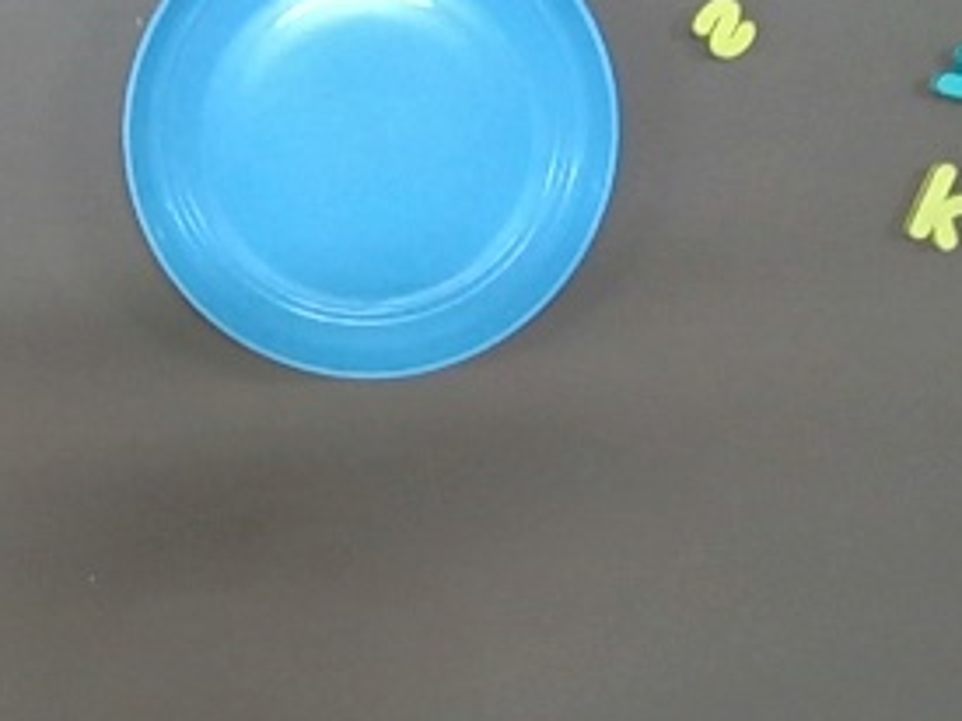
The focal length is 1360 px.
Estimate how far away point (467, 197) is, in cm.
56.0
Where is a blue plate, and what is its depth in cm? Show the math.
Location: (372, 127)
Edges: (124, 133), (617, 133)
Span in the image = 617 - 124 = 493 px
Real span: about 19.7 cm
Distance = focal length * real span / span in the image = 1360 * 19.7 / 493 = 54.3 cm
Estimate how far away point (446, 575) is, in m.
0.600
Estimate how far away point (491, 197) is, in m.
0.560
